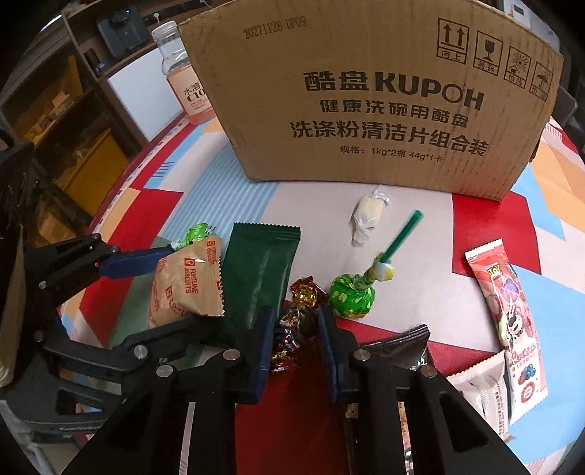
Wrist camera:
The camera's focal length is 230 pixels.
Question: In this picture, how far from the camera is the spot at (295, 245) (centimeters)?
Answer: Approximately 14.7 centimeters.

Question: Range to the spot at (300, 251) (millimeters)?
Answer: About 154 millimeters from the camera.

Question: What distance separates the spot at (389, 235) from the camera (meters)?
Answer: 0.145 meters from the camera.

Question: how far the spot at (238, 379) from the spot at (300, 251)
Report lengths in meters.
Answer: approx 0.099 meters

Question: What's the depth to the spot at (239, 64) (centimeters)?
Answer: About 9.1 centimeters.

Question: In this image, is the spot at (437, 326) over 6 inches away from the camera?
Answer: no

